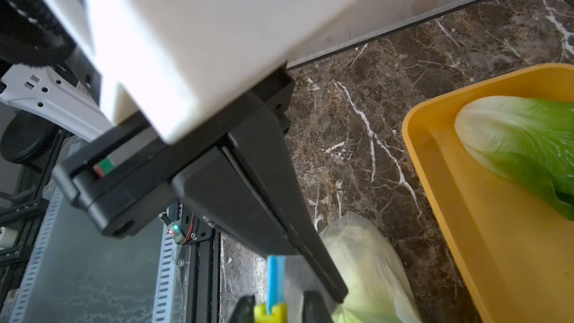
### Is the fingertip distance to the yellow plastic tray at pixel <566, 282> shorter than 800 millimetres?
Yes

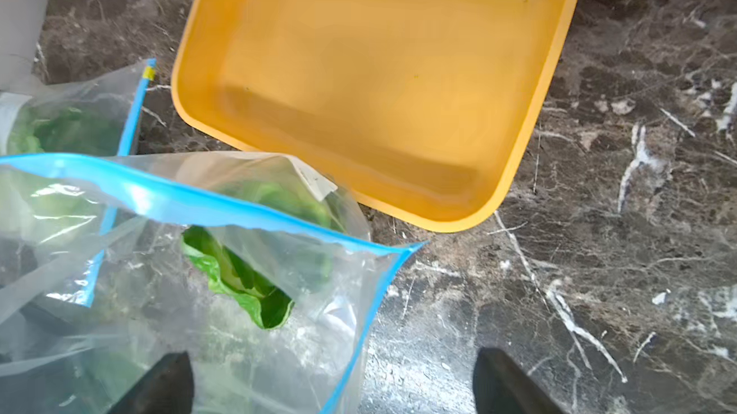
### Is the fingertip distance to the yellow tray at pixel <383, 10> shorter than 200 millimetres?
No

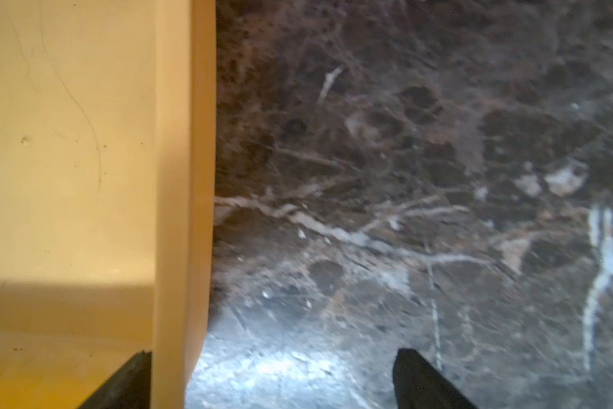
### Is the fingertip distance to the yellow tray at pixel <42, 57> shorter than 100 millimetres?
No

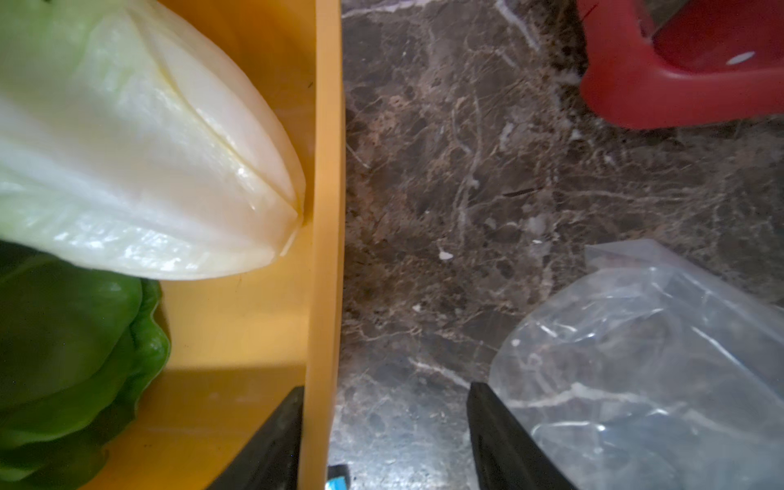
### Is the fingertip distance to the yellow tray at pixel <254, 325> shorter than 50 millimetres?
No

